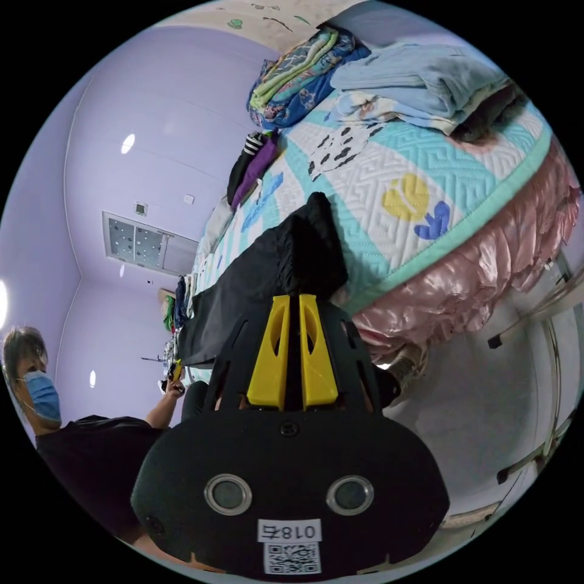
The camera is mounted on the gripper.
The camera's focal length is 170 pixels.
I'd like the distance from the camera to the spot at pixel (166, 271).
Roughly 243.5 cm
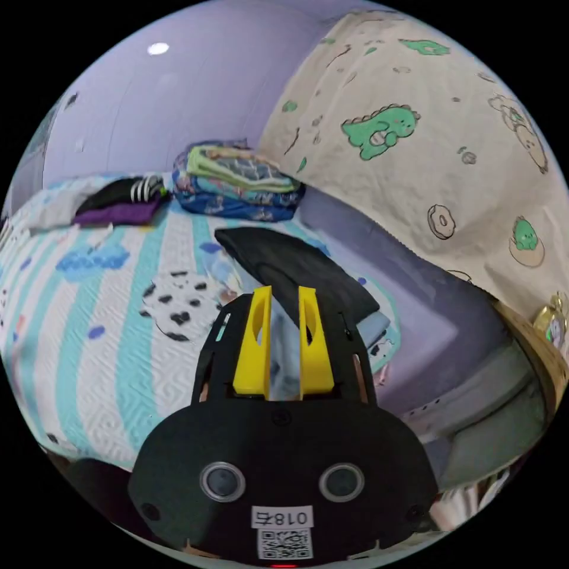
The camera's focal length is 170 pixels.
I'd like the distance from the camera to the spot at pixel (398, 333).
Roughly 46.7 cm
